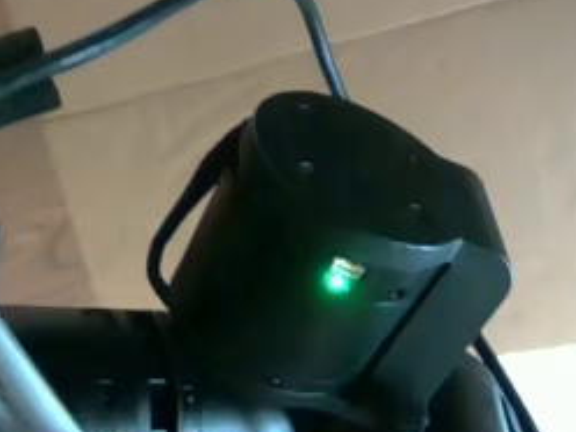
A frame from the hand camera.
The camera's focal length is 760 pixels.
**Question:** Estimate the distance from the camera to point 200,108.
[A] 366 millimeters [B] 881 millimeters [C] 568 millimeters
**Answer:** B

**Question:** I'm wondering how far point 405,258 is from point 200,108.
[A] 292 millimeters [B] 1172 millimeters [C] 464 millimeters [D] 737 millimeters
**Answer:** D

**Question:** Tell which is farther away: point 207,361 or point 312,217.
[A] point 312,217 [B] point 207,361
**Answer:** B

**Question:** Which is nearest the camera out of point 242,407 and point 500,173?
[A] point 242,407 [B] point 500,173
**Answer:** A

